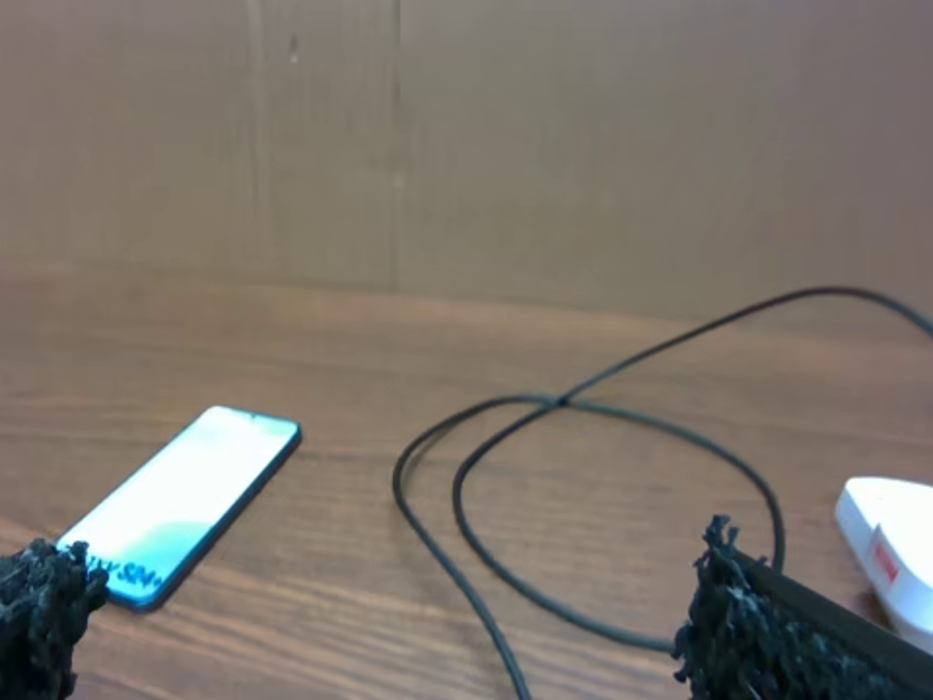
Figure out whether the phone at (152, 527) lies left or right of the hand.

Left.

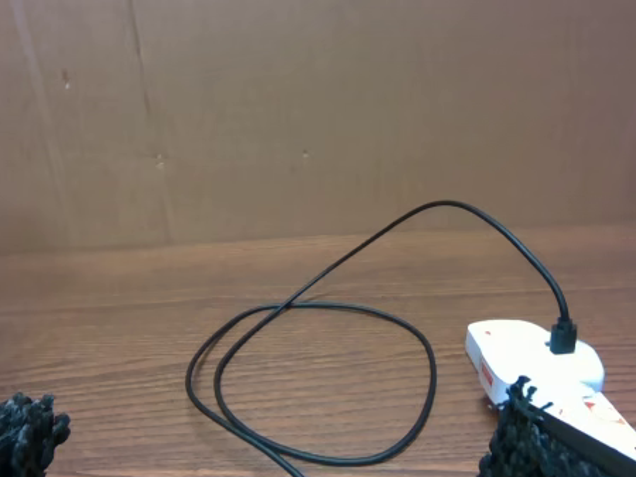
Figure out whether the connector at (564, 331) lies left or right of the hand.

Right.

